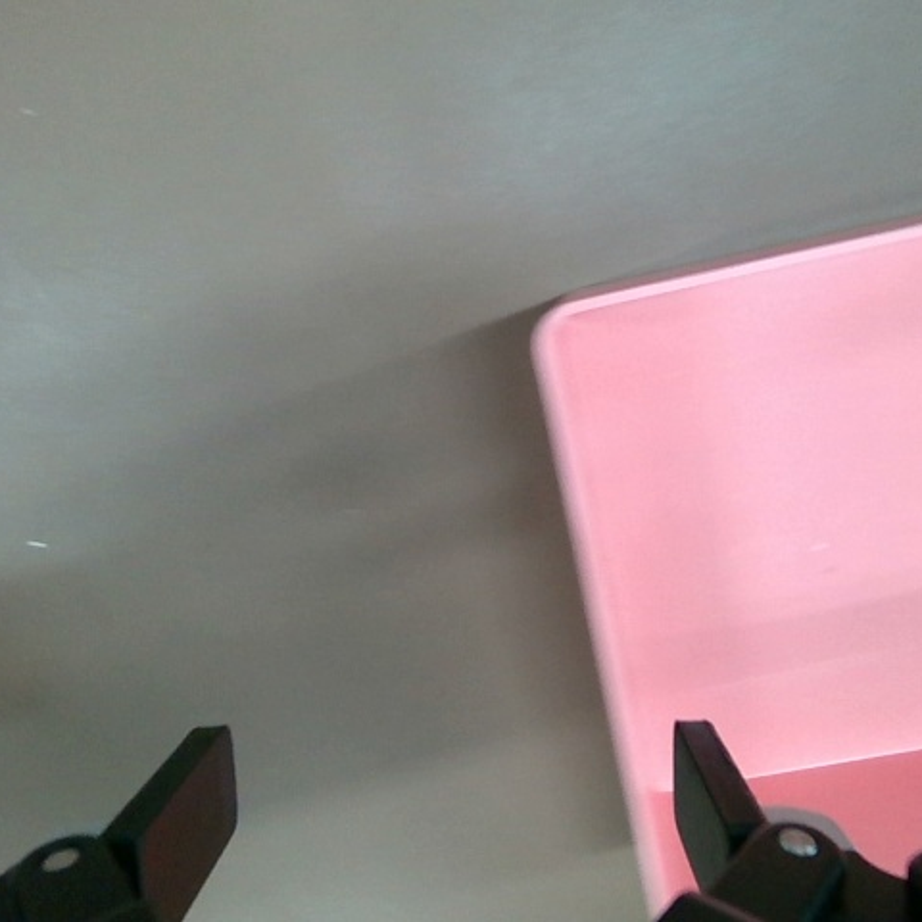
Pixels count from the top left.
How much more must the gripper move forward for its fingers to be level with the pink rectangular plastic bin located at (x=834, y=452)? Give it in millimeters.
Around 213 millimeters.
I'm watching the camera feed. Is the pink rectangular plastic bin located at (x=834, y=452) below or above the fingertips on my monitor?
Above.
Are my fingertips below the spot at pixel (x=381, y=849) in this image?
No.
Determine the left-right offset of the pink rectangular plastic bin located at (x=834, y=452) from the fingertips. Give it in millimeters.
179 millimeters to the right.
